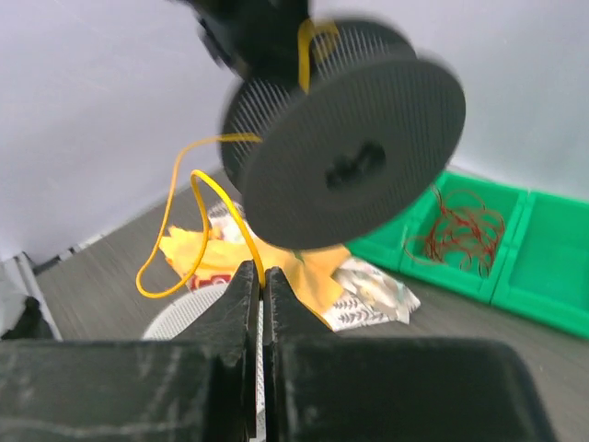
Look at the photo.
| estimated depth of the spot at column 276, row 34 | 26.4 cm. |
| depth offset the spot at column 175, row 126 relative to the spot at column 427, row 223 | 26.9 cm. |
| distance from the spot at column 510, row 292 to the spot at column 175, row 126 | 70.4 cm. |
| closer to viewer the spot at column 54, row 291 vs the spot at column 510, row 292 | The spot at column 510, row 292. |
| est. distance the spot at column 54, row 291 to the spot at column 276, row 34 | 63.0 cm. |
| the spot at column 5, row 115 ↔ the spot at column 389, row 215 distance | 65.6 cm. |
